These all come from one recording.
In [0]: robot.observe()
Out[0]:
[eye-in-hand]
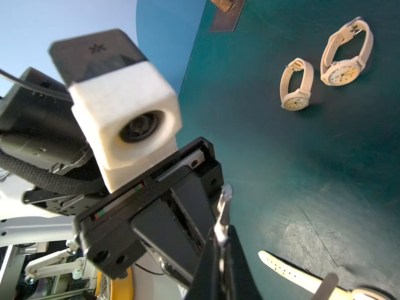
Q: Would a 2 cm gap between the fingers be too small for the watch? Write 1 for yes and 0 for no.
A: 1
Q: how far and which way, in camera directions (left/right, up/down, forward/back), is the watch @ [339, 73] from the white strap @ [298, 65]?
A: 2.2 cm to the right; 3.0 cm down; 5.7 cm back
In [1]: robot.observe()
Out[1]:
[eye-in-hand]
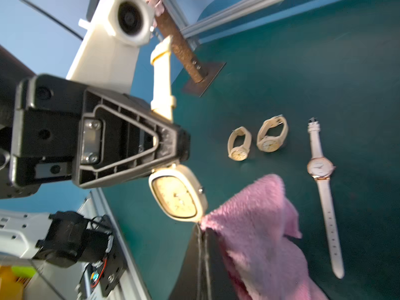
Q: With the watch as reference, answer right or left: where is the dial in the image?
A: left
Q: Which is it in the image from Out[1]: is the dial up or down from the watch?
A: down
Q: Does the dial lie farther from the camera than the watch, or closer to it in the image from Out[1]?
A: closer
